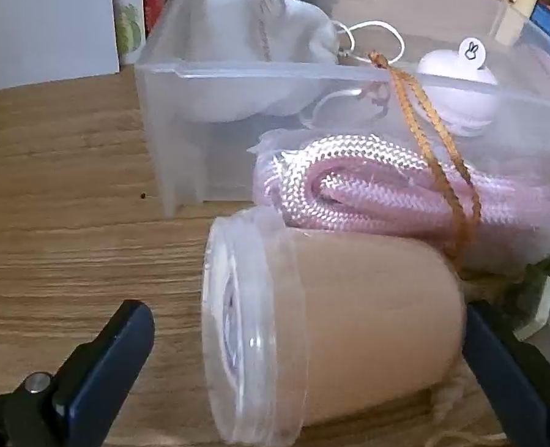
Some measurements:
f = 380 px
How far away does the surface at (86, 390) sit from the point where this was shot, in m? around 0.069 m
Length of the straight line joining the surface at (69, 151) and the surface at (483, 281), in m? around 0.227 m
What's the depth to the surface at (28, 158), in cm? around 18.2 cm
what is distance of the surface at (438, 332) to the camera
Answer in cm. around 8.9 cm
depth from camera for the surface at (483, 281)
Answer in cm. around 15.6 cm
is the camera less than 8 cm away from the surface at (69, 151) no
